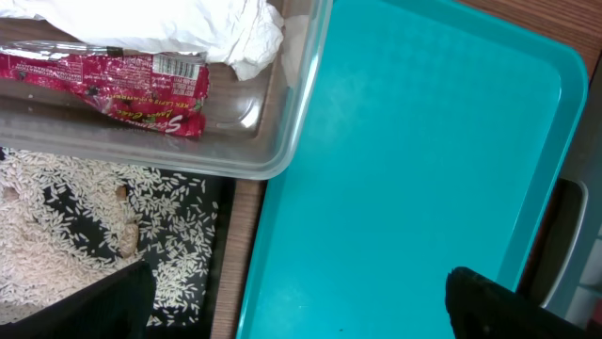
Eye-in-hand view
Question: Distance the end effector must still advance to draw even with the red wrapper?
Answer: 15.9 centimeters ahead.

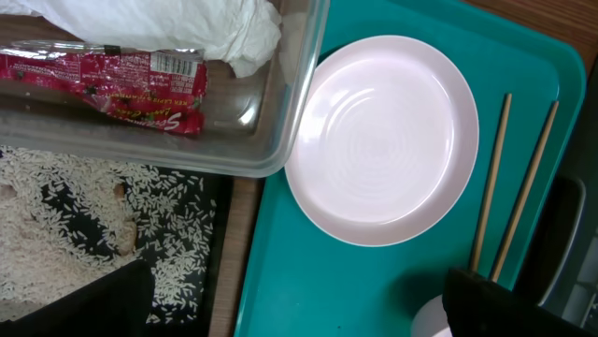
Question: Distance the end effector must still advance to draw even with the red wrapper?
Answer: 15.8 centimeters ahead.

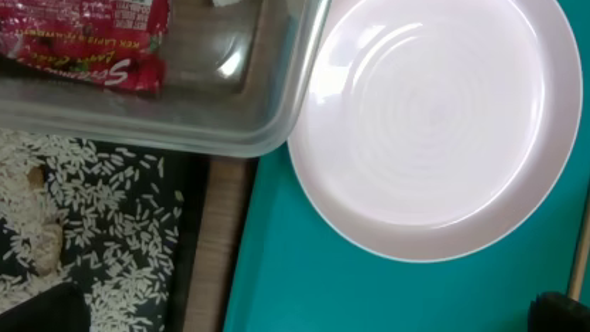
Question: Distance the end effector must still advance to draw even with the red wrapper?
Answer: 15.9 centimeters ahead.

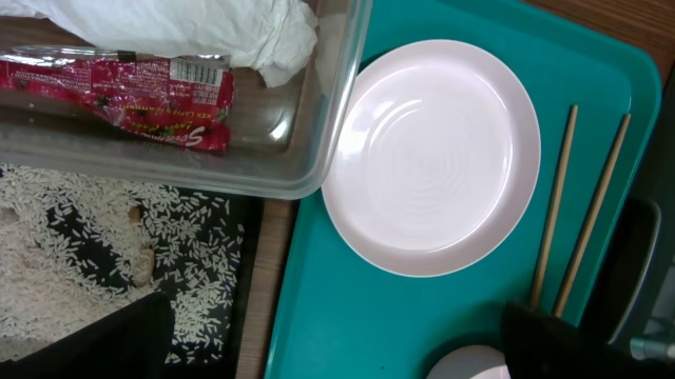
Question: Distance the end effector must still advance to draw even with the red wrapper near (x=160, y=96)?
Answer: 15.8 centimeters ahead.

